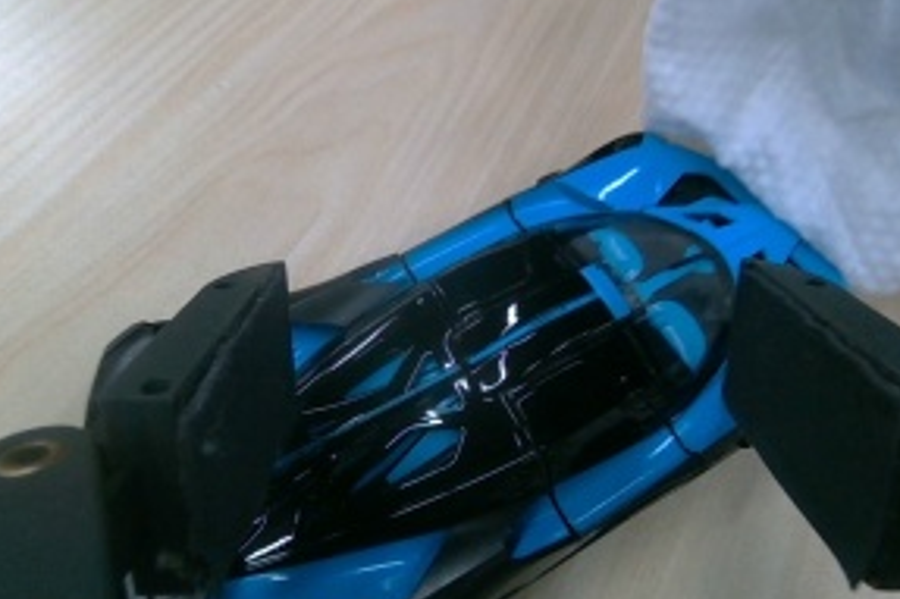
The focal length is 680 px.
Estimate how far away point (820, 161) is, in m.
0.14
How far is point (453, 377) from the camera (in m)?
0.12
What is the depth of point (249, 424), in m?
0.08
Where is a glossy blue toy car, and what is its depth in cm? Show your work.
Position in the image: (512, 352)
Endpoints: (423, 247), (573, 547)
Apparent size = sqrt((573 - 423)^2 + (547 - 247)^2) = 335 px
True size ≈ 6.1 cm
Distance = focal length * true size / apparent size = 680 * 6.1 / 335 = 12.4 cm
